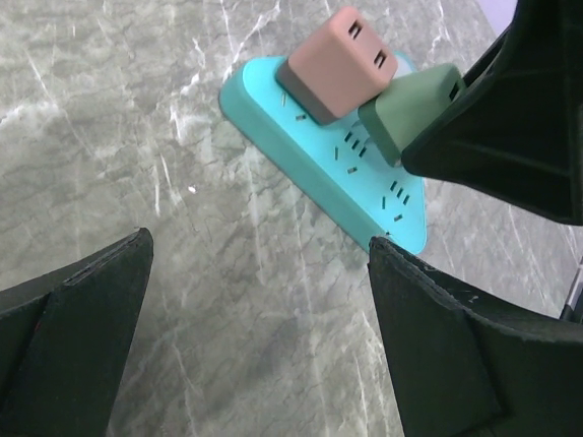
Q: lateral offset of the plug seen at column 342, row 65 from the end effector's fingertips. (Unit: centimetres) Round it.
4cm right
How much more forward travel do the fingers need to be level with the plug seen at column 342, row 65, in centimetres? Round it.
8cm
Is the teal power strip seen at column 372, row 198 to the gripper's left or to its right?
right
